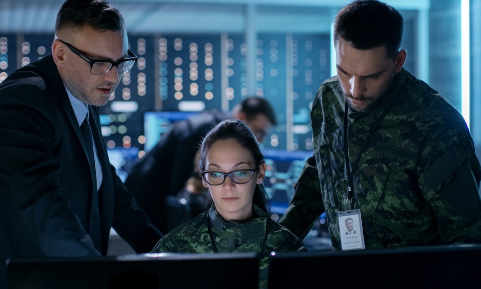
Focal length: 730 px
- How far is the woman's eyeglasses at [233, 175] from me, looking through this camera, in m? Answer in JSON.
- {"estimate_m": 1.764}
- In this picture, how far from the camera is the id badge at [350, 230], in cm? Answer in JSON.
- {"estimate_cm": 171.2}
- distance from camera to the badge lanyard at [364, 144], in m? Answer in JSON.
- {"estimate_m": 1.750}
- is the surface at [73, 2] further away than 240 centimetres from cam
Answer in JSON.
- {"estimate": false}
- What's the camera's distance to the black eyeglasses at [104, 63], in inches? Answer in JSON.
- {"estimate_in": 67.1}
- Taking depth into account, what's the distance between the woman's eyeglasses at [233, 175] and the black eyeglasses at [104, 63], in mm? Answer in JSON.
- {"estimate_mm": 402}
